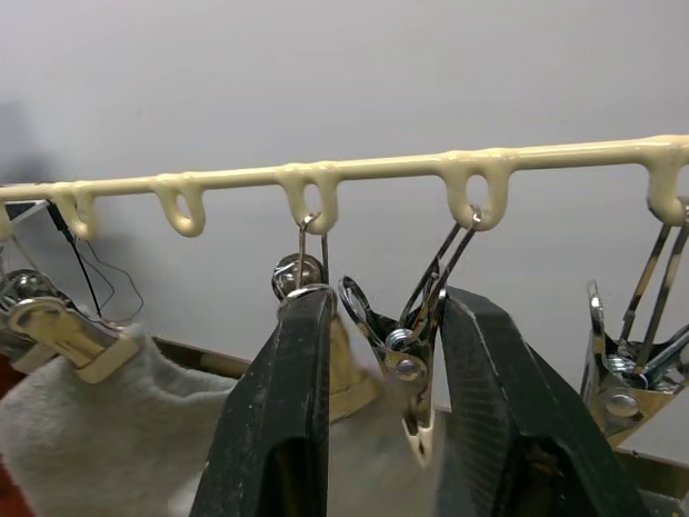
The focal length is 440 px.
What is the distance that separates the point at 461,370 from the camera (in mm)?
86

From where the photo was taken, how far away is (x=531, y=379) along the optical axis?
0.225 feet

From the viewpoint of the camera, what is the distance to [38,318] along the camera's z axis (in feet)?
0.459

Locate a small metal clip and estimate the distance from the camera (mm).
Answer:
(409,376), 105 mm

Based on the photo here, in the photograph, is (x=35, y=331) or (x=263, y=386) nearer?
(x=263, y=386)

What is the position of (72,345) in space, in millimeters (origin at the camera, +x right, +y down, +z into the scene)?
(-91, 29, 145)

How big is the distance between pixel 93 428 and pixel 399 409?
10.9cm

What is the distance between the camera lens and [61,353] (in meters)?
0.145

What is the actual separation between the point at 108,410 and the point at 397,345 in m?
0.109

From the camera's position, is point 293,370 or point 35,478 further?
point 35,478

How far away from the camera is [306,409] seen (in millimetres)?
65

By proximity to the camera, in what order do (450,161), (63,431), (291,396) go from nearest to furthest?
(291,396), (450,161), (63,431)

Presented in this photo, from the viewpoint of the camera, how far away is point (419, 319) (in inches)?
3.88

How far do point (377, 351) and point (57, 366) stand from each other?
111 mm

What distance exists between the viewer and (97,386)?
0.148 metres

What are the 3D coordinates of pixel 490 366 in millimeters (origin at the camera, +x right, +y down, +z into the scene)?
(24, 18, 71)

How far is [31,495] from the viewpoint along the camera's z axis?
0.140 metres
